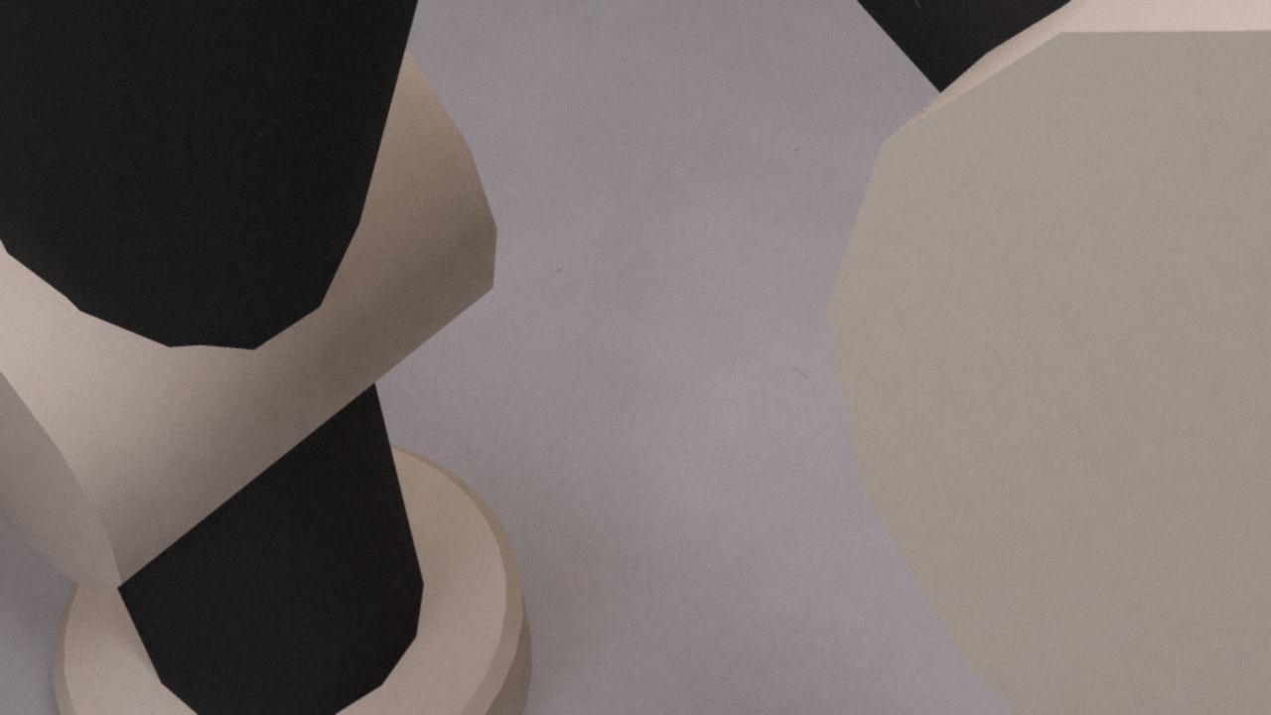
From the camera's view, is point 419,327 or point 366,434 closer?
point 419,327

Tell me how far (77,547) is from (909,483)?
0.810 feet

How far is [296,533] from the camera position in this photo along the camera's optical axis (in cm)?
40.7

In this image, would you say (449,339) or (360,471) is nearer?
(360,471)

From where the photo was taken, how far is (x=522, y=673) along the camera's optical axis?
0.487 m

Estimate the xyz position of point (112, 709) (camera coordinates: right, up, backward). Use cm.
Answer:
(-13.4, -9.0, -46.5)

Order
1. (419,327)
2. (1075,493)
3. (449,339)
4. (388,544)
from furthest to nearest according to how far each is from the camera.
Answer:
(449,339)
(388,544)
(419,327)
(1075,493)

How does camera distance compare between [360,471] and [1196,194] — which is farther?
[360,471]

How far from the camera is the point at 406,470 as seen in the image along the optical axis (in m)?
0.512

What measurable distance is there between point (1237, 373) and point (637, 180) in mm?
521

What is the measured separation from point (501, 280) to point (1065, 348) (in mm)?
482

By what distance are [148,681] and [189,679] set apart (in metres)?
0.028

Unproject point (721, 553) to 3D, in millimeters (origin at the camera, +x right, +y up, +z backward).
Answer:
(25, -57, -530)

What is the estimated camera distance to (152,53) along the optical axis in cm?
25.2

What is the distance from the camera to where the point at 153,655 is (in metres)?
0.455

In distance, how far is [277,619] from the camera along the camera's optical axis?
0.424 m

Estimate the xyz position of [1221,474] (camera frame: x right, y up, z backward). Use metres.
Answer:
(0.042, -0.008, -0.130)

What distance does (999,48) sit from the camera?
0.137 meters

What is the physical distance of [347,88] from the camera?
28.1 centimetres

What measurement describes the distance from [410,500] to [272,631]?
85 mm

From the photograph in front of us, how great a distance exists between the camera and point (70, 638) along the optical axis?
48.0 centimetres

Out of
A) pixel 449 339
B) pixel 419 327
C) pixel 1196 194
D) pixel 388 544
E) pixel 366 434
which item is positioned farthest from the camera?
pixel 449 339

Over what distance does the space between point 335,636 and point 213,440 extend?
0.105 meters
